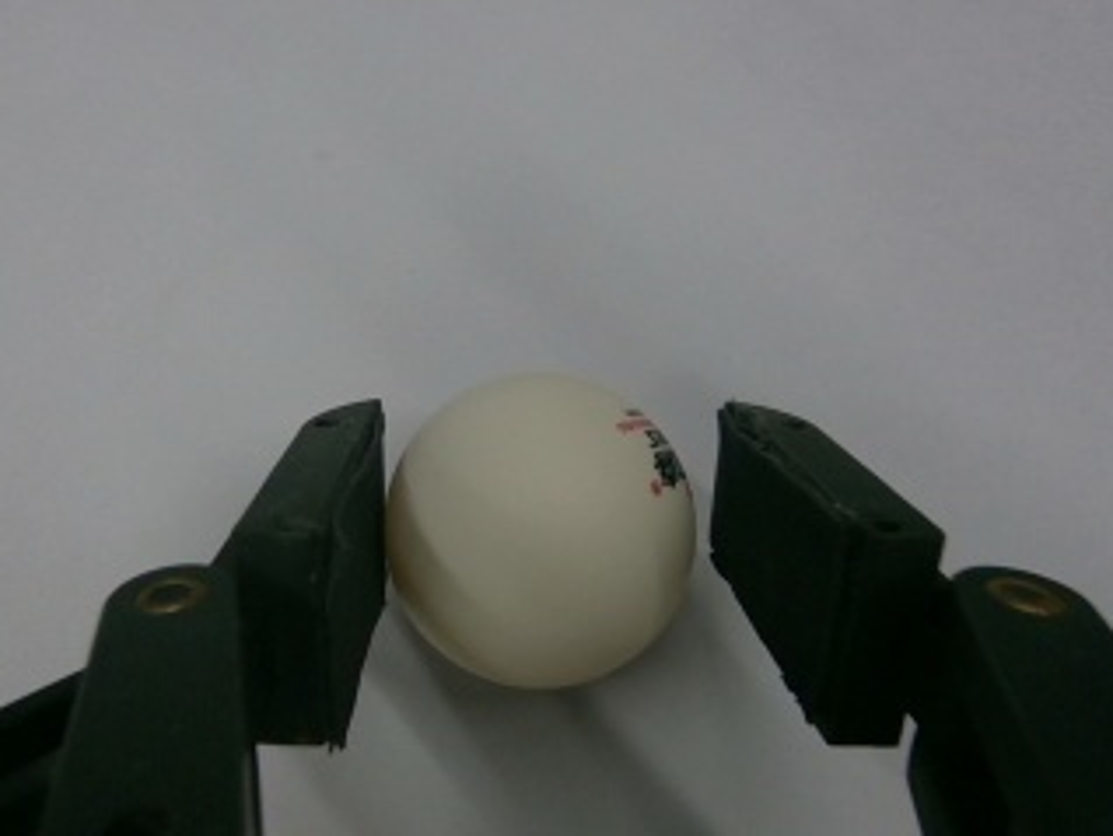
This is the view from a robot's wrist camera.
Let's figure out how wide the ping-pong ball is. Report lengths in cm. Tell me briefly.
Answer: Somewhere near 3.4 cm.
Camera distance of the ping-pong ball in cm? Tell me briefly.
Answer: About 7.9 cm from the camera.
